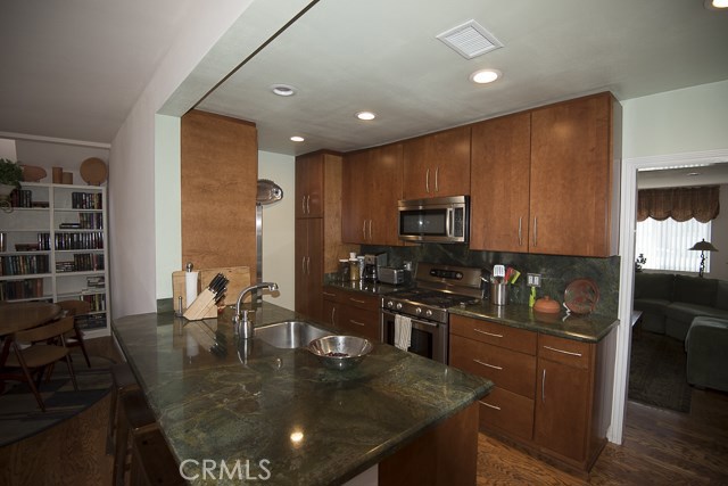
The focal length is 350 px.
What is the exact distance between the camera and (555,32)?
157 centimetres

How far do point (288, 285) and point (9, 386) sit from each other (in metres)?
2.70

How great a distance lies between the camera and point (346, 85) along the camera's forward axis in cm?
219

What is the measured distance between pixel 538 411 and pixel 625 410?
0.76 meters

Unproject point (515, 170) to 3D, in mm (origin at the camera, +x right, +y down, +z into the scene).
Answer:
(1144, -548, 2639)

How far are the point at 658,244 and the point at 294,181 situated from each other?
7.11 m

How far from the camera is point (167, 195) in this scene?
2.38 m

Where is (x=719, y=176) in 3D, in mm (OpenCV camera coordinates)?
(5366, -996, 5289)

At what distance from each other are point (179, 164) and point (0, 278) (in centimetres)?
350

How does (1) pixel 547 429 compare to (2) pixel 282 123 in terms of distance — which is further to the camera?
(2) pixel 282 123

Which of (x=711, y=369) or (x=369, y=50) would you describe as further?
(x=711, y=369)

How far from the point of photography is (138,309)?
2.90 m

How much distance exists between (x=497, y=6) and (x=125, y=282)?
3.85 meters

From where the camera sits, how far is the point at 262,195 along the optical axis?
345cm

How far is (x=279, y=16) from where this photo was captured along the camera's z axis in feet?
4.04

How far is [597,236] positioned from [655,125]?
0.85m

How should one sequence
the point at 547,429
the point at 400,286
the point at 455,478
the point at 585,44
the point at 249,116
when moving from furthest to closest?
the point at 400,286 → the point at 249,116 → the point at 547,429 → the point at 585,44 → the point at 455,478

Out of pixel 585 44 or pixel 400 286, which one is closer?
pixel 585 44

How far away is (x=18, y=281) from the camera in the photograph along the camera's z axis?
4.26 metres

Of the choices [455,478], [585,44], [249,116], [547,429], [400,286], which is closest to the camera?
[455,478]

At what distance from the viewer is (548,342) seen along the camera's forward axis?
7.28 feet

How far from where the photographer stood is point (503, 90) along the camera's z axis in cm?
224

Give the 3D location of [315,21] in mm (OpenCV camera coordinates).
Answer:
(-208, -954, 1507)
